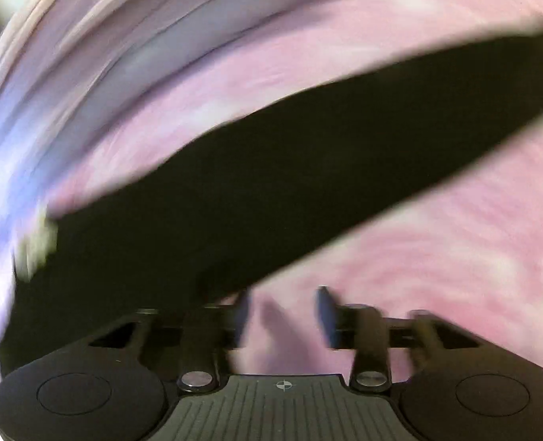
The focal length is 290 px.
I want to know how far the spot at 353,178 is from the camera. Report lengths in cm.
about 19.3 cm
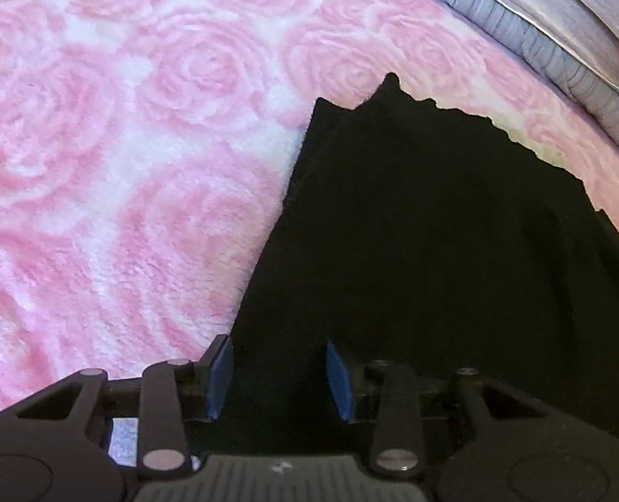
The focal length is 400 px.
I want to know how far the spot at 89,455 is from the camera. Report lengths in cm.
about 5.6 cm
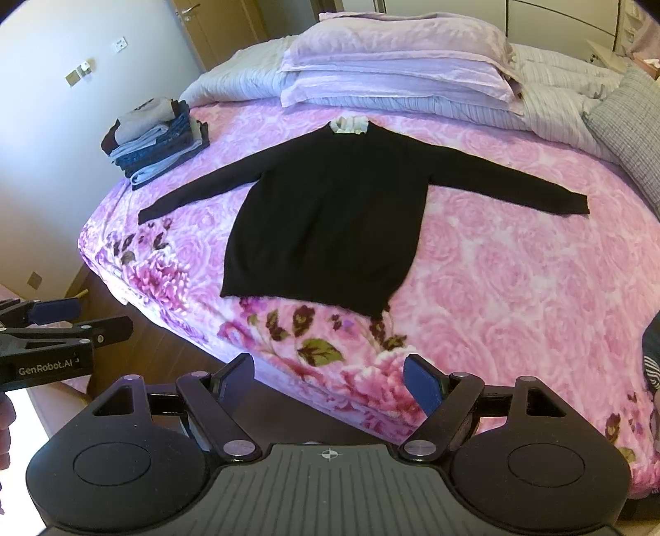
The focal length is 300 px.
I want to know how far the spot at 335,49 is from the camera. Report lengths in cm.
about 71.6 cm
